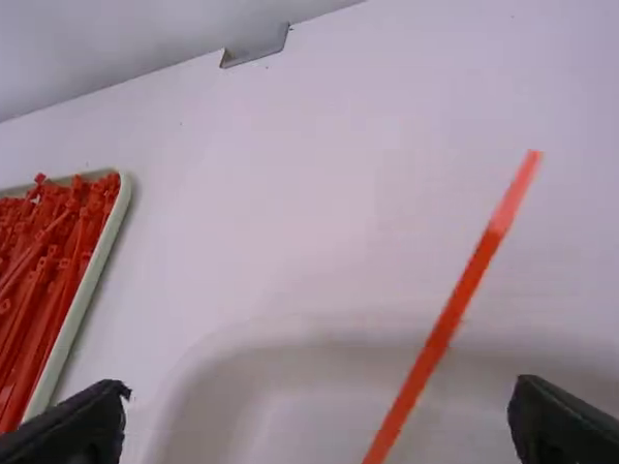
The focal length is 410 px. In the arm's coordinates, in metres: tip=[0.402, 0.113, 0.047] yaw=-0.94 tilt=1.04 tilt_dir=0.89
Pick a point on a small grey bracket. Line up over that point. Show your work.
Small grey bracket: pixel (235, 57)
Spot straight below the gripper: (405, 436)
Gap right in the image ≈ -0.116 m
Gap up in the image ≈ 0.316 m
Image right, in the arm's axes = (cos(yaw), sin(yaw)) = (cos(-0.94), sin(-0.94)) = (0.590, -0.808)
Image up, in the arm's axes = (-sin(yaw), cos(yaw)) = (0.808, 0.590)
Move = gap right × image right + gap up × image up = -0.116 × (0.590, -0.808) + 0.316 × (0.808, 0.590) = (0.187, 0.280) m
Target = tip + move = (0.402, 0.113) + (0.187, 0.280) = (0.589, 0.393) m
Distance to move = √(0.187² + 0.280²) = 0.337 m
Lined up already (within 0.02 m)? 0.337 ≥ 0.02, so no
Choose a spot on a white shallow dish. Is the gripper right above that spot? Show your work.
White shallow dish: pixel (60, 351)
Spot straight below the gripper: (405, 436)
Gap right in the image ≈ -0.210 m
Gap up in the image ≈ 0.058 m
Image right, in the arm's axes = (cos(yaw), sin(yaw)) = (cos(-0.94), sin(-0.94)) = (0.590, -0.808)
Image up, in the arm's axes = (-sin(yaw), cos(yaw)) = (0.808, 0.590)
Move = gap right × image right + gap up × image up = -0.210 × (0.590, -0.808) + 0.058 × (0.808, 0.590) = (-0.077, 0.204) m
Target = tip + move = (0.402, 0.113) + (-0.077, 0.204) = (0.325, 0.317) m
Distance to move = √((-0.077)² + 0.204²) = 0.218 m
Lined up (within 0.02 m)? 0.218 ≥ 0.02, so no
